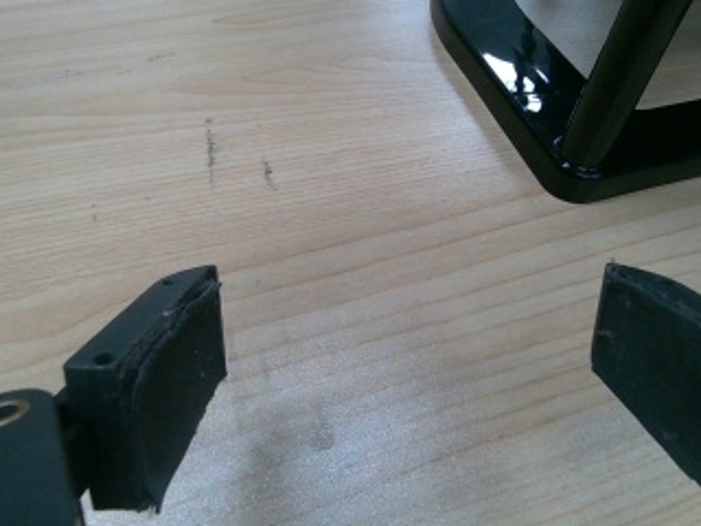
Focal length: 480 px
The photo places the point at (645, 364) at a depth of 0.082 m.
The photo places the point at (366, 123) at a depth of 0.199 m.
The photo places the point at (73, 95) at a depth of 0.214 m.
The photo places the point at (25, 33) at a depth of 0.243 m.
